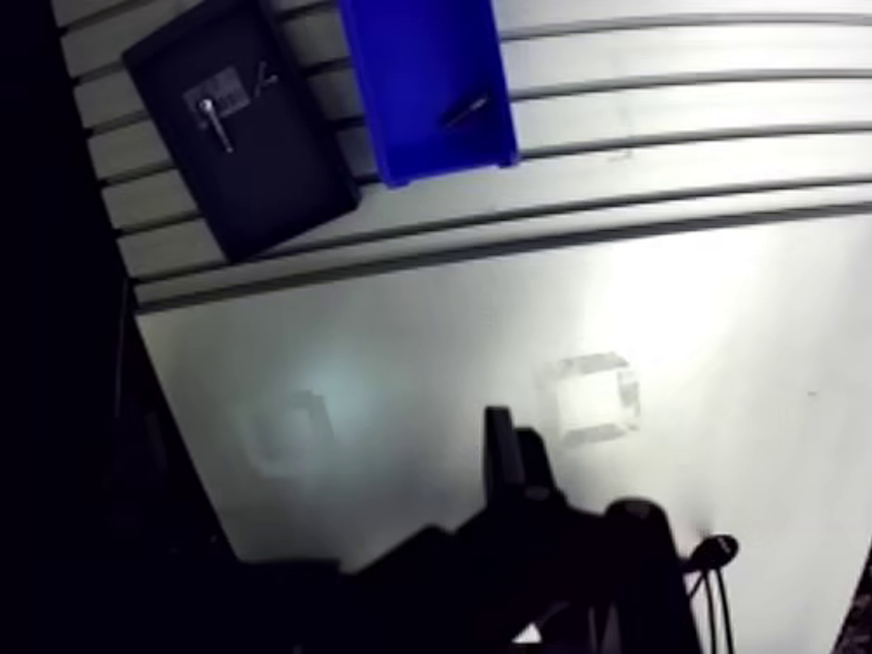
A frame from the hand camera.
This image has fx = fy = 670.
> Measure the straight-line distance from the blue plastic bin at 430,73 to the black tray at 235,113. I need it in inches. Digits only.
6.4
